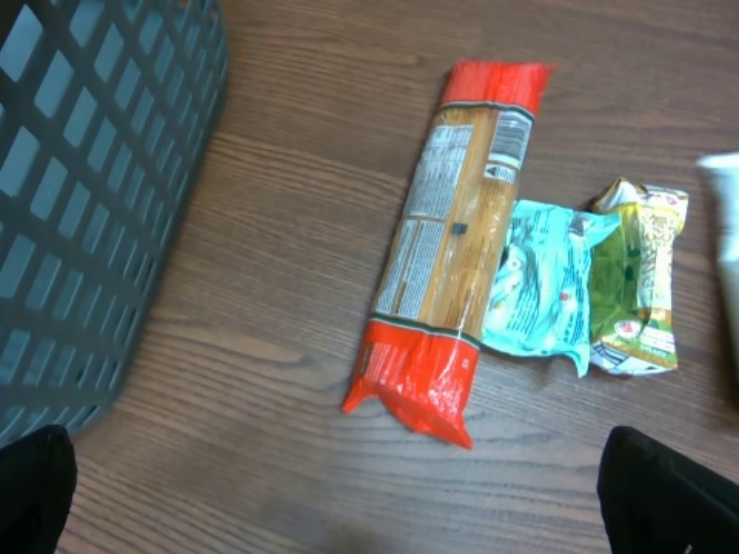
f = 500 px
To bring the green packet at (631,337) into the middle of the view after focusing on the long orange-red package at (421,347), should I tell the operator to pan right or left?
right
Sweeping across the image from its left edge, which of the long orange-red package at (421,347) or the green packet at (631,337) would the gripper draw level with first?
the long orange-red package
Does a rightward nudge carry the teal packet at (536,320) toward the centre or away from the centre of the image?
away from the centre
